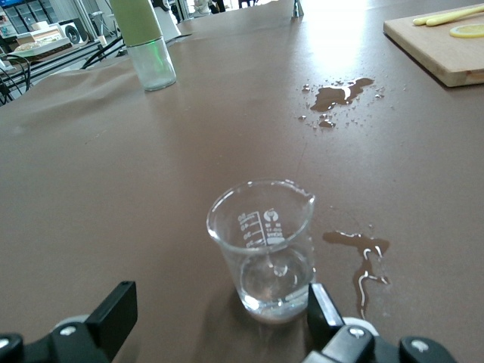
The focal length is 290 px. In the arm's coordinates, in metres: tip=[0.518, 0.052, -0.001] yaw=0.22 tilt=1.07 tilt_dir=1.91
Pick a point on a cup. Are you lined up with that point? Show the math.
Cup: pixel (259, 219)
Spot straight below the gripper: (228, 297)
Offset right in the image ≈ 0.024 m
Offset up in the image ≈ 0.047 m
Image right, in the arm's axes = (cos(yaw), sin(yaw)) = (cos(0.22), sin(0.22)) = (0.976, 0.218)
Image up, in the arm's axes = (-sin(yaw), cos(yaw)) = (-0.218, 0.976)
Move = offset right * image right + offset up * image up = 0.024 * (0.976, 0.218) + 0.047 * (-0.218, 0.976) = (0.013, 0.051) m
New position = tip + move = (0.518, 0.052) + (0.013, 0.051) = (0.531, 0.103) m
Distance to move = sqrt(0.013^2 + 0.051^2) = 0.053 m
Lined up (within 0.02 m)? 0.053 >= 0.02, so no
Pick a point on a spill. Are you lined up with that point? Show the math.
Spill: pixel (367, 245)
Spot straight below the gripper: (228, 297)
Offset right in the image ≈ 0.086 m
Offset up in the image ≈ 0.023 m
Image right, in the arm's axes = (cos(yaw), sin(yaw)) = (cos(0.22), sin(0.22)) = (0.976, 0.218)
Image up, in the arm's axes = (-sin(yaw), cos(yaw)) = (-0.218, 0.976)
Move = offset right * image right + offset up * image up = 0.086 * (0.976, 0.218) + 0.023 * (-0.218, 0.976) = (0.079, 0.041) m
New position = tip + move = (0.518, 0.052) + (0.079, 0.041) = (0.597, 0.093) m
Distance to move = sqrt(0.079^2 + 0.041^2) = 0.089 m
Lined up (within 0.02 m)? 0.089 >= 0.02, so no
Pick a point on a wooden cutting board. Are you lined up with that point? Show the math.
Wooden cutting board: pixel (454, 60)
Spot straight below the gripper: (228, 297)
Offset right in the image ≈ 0.268 m
Offset up in the image ≈ 0.258 m
Image right, in the arm's axes = (cos(yaw), sin(yaw)) = (cos(0.22), sin(0.22)) = (0.976, 0.218)
Image up, in the arm's axes = (-sin(yaw), cos(yaw)) = (-0.218, 0.976)
Move = offset right * image right + offset up * image up = 0.268 * (0.976, 0.218) + 0.258 * (-0.218, 0.976) = (0.205, 0.310) m
New position = tip + move = (0.518, 0.052) + (0.205, 0.310) = (0.723, 0.362) m
Distance to move = sqrt(0.205^2 + 0.310^2) = 0.372 m
Lined up (within 0.02 m)? 0.372 >= 0.02, so no
